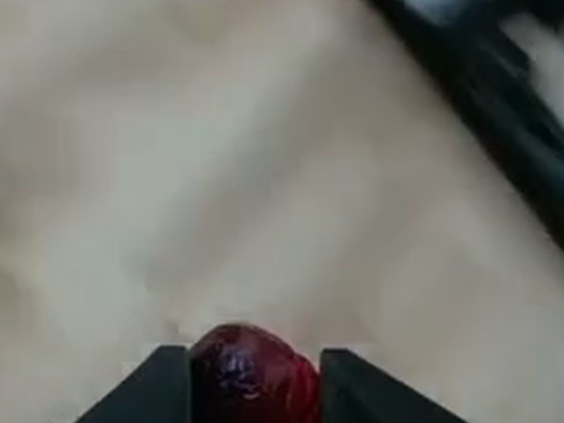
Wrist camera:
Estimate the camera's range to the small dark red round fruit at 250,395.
10.6 cm.
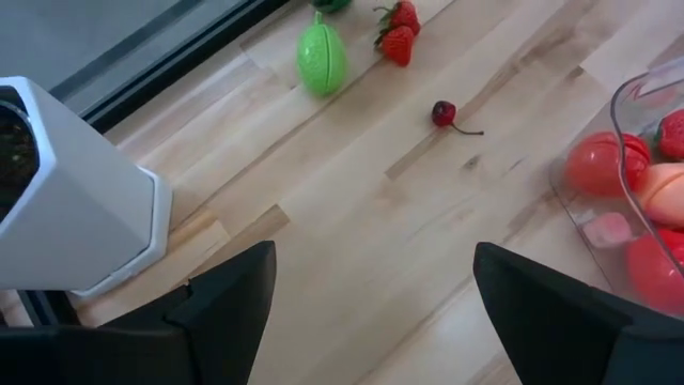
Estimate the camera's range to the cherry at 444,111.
32.1 cm.
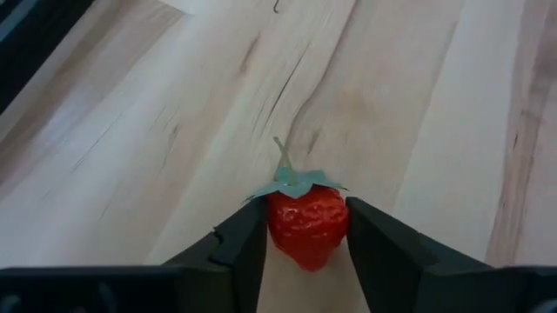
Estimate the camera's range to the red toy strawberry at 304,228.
9.4 cm.
